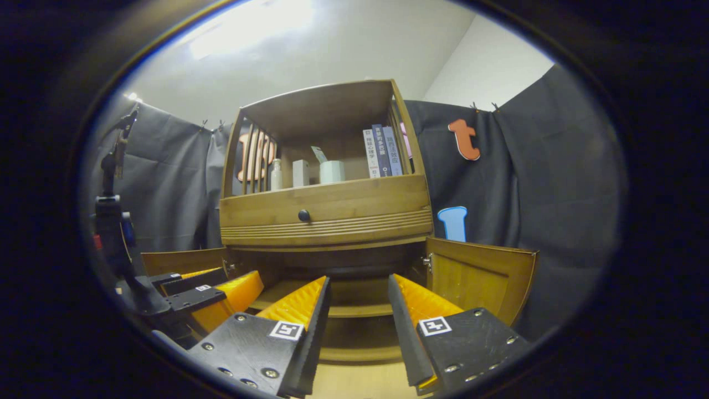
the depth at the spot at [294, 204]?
36 centimeters
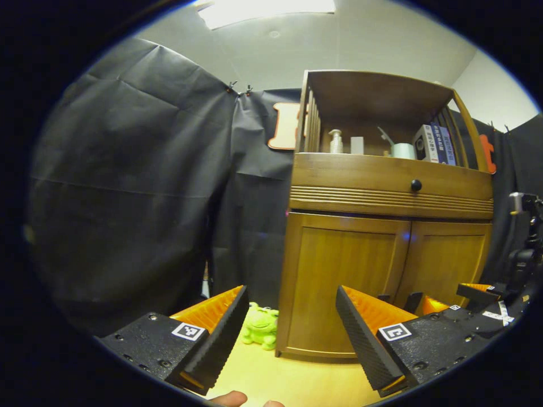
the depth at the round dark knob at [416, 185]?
29 centimeters
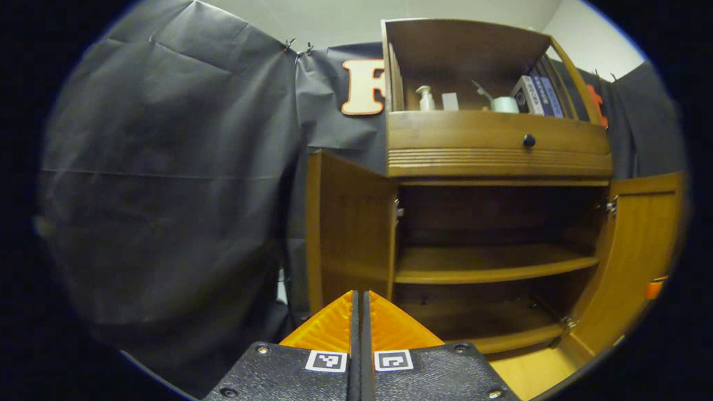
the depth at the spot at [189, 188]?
43 centimeters
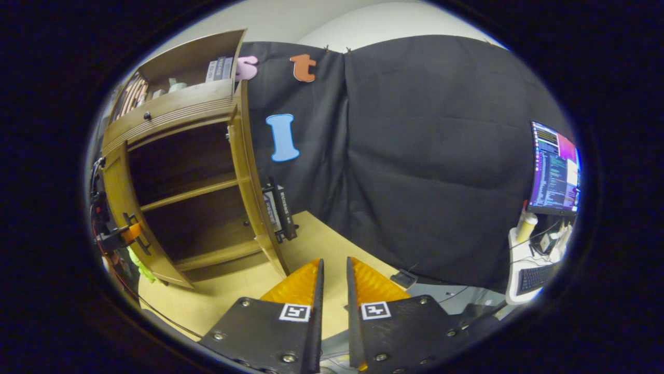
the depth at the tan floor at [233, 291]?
42 centimeters
